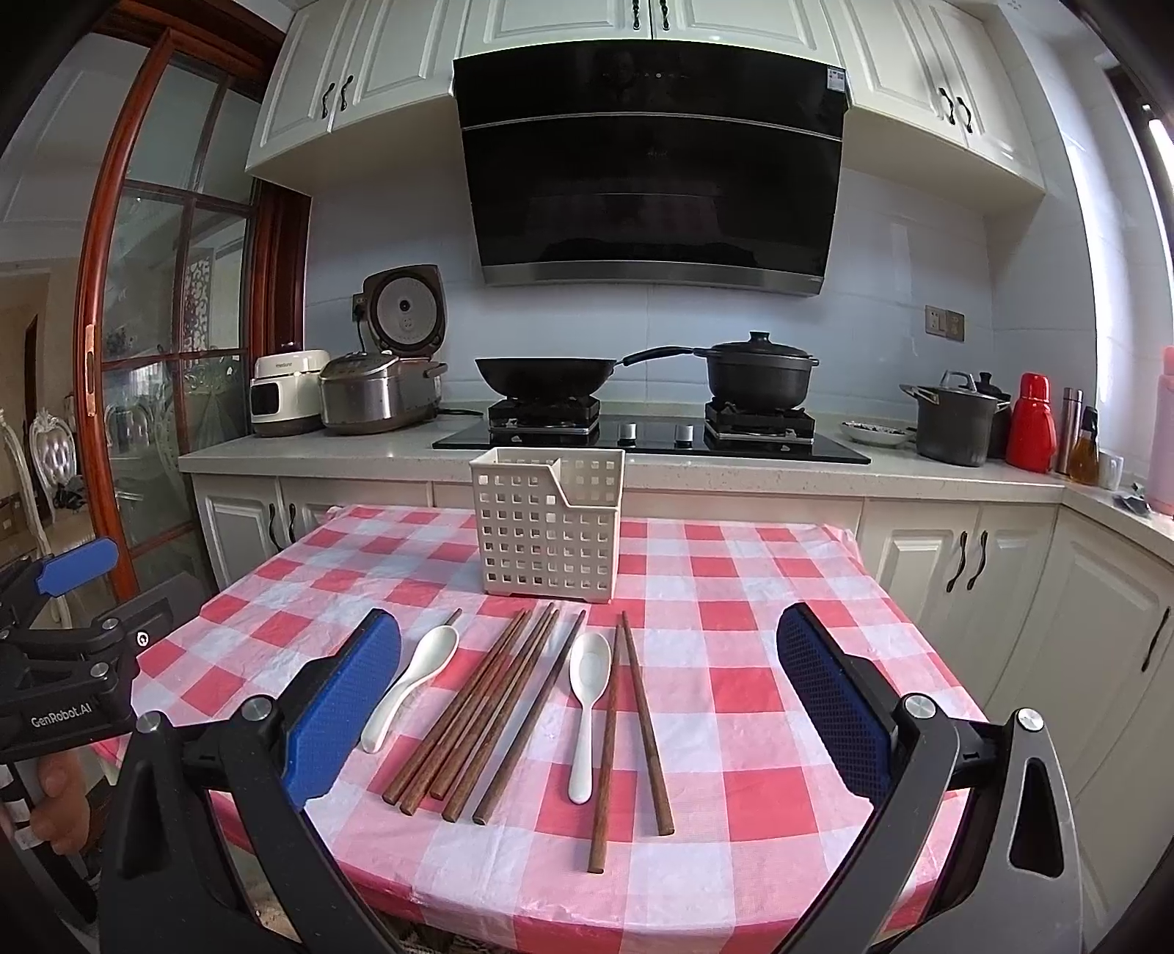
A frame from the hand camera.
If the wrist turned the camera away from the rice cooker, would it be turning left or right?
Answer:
right
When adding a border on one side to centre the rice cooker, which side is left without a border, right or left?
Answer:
right
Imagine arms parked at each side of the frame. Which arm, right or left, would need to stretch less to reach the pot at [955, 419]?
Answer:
right
